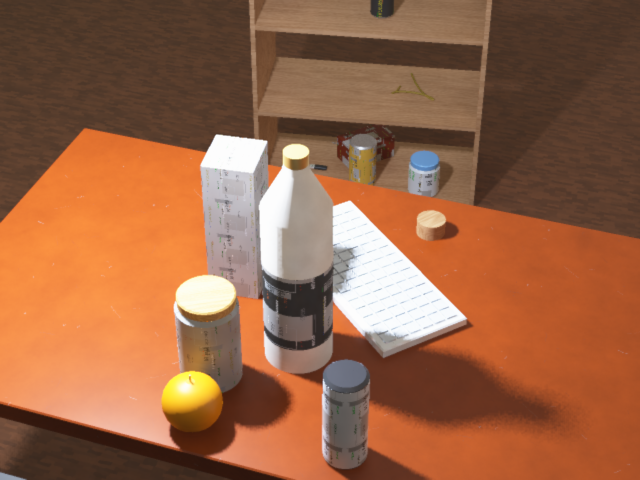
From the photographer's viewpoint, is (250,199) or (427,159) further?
(427,159)

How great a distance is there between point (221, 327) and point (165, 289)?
0.251m

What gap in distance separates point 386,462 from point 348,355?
0.188 m

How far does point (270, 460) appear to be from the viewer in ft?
4.989

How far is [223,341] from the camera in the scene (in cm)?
155.1

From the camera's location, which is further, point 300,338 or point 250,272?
point 250,272

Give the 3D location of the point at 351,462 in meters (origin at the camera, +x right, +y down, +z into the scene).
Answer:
(0.037, 0.259, 1.498)

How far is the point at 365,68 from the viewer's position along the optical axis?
3.154m

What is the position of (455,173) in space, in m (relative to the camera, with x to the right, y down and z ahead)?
(0.336, -0.165, 3.193)

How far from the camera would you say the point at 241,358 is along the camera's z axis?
160.9 centimetres

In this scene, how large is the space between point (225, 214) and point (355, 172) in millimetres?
1464

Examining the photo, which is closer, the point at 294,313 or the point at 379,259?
the point at 294,313

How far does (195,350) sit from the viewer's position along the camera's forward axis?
1.555 meters

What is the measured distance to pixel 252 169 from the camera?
5.325 ft

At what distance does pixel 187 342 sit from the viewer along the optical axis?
1553mm

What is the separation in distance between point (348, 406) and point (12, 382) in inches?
18.05

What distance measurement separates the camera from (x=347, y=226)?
184.9cm
